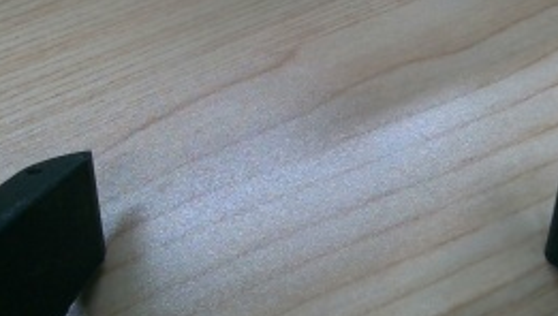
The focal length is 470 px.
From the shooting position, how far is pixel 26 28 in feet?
0.612

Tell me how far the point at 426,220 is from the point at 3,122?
0.154 m

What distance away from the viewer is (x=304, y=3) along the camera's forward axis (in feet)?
0.622

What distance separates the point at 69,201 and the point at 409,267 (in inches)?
3.97

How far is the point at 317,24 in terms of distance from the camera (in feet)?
0.606

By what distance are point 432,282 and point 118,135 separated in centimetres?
11.7

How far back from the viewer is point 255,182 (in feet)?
0.518

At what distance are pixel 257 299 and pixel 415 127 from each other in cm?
8.1

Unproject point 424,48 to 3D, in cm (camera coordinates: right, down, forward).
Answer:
(5.7, -4.3, 17.9)

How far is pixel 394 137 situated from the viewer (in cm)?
16.4

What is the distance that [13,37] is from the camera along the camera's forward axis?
185 mm

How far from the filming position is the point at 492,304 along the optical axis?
0.141m

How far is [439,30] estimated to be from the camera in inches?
7.20

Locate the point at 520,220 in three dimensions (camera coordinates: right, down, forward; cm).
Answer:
(7.8, 2.0, 15.1)

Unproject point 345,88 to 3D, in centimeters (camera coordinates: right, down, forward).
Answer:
(2.5, -2.6, 17.2)

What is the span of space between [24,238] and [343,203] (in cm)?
9.9

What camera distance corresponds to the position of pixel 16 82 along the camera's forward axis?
0.176 metres

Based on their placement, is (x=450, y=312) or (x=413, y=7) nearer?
(x=450, y=312)

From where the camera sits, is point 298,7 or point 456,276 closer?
point 456,276

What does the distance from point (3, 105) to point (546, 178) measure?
19.6 centimetres
